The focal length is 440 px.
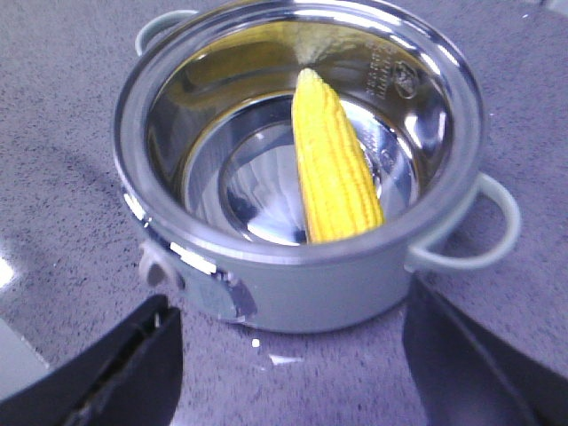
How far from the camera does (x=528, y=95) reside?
1.517ft

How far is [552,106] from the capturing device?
1.484ft

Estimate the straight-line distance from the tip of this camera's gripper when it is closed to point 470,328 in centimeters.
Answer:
4.5

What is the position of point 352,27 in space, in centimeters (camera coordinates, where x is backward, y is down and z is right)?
(-34.2, -13.6, 5.6)

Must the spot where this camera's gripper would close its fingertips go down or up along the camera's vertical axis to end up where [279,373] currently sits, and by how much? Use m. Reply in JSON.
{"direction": "down", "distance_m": 0.093}

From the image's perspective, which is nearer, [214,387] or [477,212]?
[214,387]

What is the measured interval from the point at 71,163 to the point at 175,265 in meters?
0.24

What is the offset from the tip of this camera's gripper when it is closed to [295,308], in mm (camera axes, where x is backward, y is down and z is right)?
(-154, 33, 6)

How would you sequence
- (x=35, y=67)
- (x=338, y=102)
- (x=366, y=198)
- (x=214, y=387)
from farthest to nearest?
(x=35, y=67), (x=338, y=102), (x=214, y=387), (x=366, y=198)

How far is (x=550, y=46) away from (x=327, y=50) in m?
0.31

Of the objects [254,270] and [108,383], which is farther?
[254,270]

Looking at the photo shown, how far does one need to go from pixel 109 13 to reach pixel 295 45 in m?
0.34

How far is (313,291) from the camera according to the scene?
0.25m

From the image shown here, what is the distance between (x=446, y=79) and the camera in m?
0.30

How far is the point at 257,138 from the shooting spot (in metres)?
0.40

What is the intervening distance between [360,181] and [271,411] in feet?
0.57

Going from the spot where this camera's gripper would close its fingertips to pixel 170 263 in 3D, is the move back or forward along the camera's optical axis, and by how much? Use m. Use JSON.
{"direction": "forward", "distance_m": 0.144}

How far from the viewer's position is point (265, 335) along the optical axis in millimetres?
338

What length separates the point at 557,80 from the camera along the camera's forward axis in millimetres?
472

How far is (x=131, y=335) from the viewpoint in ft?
0.30

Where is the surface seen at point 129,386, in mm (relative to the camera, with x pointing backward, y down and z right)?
(-85, 35, -29)

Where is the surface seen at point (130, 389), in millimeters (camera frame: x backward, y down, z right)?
(-86, 36, -29)

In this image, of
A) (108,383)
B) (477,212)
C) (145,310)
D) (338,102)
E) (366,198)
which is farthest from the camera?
(477,212)

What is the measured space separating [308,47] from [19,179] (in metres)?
0.31

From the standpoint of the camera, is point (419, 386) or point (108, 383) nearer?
point (108, 383)

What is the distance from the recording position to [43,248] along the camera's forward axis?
0.39 m

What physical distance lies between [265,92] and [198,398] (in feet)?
0.84
